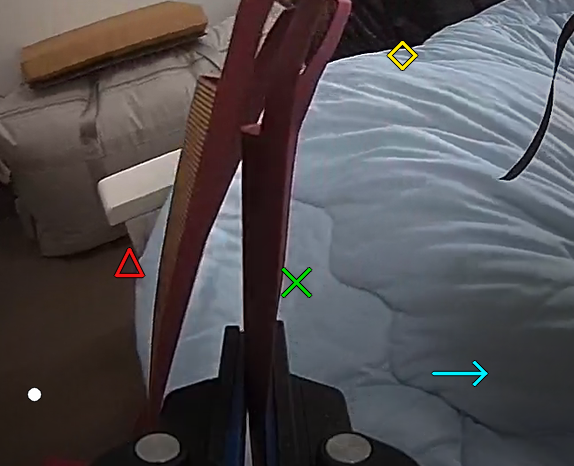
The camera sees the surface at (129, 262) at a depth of 1189 mm.
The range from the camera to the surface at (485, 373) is 370 mm.
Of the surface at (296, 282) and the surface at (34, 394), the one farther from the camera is the surface at (34, 394).
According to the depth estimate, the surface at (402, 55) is 664 mm from the camera.
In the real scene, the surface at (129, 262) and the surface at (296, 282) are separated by 807 mm, point to point.
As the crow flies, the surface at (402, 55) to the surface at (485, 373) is 442 mm.
